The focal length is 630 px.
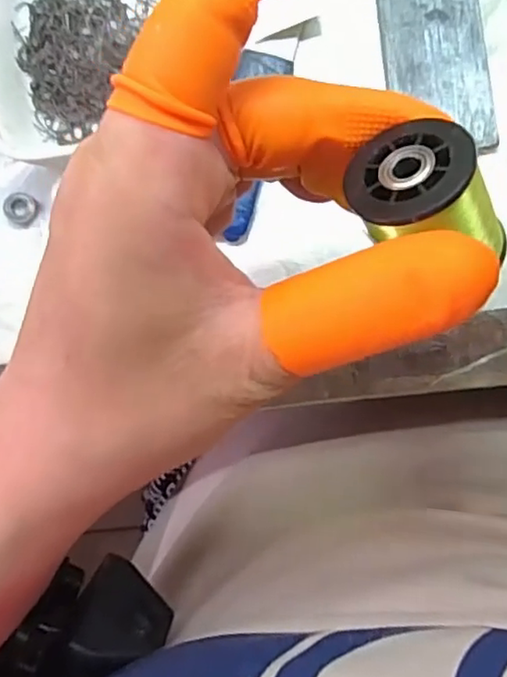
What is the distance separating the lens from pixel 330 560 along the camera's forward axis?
23.1 cm

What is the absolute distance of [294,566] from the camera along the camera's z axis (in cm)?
23.3

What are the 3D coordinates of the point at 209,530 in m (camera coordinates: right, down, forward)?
(-0.018, 0.080, 0.282)

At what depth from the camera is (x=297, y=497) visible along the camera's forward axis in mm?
257

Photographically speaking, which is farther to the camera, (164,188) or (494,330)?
(494,330)

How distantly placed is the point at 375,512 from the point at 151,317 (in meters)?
0.151

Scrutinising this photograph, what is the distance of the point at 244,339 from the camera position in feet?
0.412

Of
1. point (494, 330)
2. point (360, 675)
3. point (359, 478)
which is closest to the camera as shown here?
point (360, 675)

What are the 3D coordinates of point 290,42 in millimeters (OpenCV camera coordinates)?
(14, -114, 229)

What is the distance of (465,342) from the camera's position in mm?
223

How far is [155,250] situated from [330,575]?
15.5cm

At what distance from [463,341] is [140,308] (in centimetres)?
14.4

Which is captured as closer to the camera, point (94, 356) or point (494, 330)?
point (94, 356)

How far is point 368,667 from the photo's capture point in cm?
17.1

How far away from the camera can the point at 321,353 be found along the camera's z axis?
121 mm

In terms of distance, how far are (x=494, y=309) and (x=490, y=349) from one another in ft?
0.047

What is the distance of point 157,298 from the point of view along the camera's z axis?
11.8cm

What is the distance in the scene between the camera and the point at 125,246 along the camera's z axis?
0.374 ft

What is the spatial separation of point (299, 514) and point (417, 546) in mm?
47

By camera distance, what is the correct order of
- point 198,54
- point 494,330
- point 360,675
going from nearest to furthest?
point 198,54, point 360,675, point 494,330

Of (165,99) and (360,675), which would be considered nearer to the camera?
(165,99)

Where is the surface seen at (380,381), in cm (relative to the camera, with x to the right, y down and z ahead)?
(4.6, 1.5, 22.8)

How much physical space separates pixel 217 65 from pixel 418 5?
150 millimetres
